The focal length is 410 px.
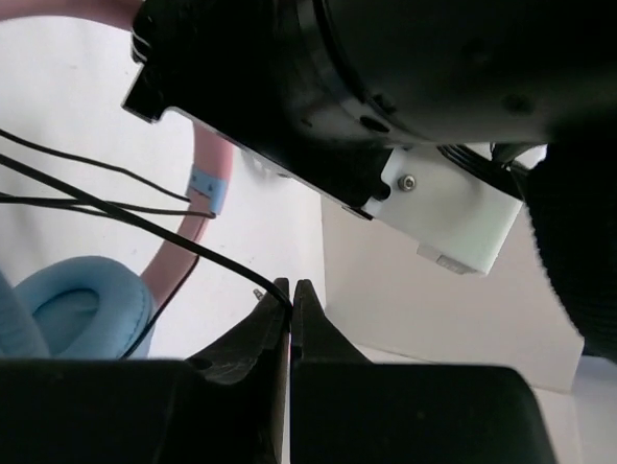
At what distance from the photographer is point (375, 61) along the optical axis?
0.220 feet

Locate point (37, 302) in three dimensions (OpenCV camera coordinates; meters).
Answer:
(-0.142, 0.037, 0.212)

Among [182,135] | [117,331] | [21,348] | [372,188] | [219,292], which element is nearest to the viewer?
[372,188]

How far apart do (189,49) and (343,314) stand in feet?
3.095

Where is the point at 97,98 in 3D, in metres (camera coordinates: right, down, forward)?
(-0.194, -0.122, 0.374)

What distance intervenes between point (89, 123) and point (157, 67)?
11.94 inches

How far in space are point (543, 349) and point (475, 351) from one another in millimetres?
134

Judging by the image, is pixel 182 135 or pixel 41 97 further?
pixel 182 135

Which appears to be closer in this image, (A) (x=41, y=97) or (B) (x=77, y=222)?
(A) (x=41, y=97)

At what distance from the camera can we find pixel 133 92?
0.115 m

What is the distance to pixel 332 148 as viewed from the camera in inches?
4.99

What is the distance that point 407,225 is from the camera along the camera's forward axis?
0.484ft

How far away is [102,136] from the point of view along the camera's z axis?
0.383 meters

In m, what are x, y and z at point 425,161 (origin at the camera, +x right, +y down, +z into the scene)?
(0.041, -0.025, 0.144)

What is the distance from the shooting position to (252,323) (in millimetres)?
99

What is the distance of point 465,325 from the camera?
886 mm

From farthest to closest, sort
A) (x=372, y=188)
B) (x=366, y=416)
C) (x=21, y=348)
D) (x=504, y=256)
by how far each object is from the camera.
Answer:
(x=504, y=256) → (x=21, y=348) → (x=372, y=188) → (x=366, y=416)

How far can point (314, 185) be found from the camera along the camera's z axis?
0.134 m

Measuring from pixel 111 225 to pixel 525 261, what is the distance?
0.713 metres

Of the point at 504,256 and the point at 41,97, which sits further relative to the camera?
the point at 504,256

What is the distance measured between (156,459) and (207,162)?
22.3 centimetres

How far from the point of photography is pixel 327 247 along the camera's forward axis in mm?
950

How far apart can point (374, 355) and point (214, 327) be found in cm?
53.1
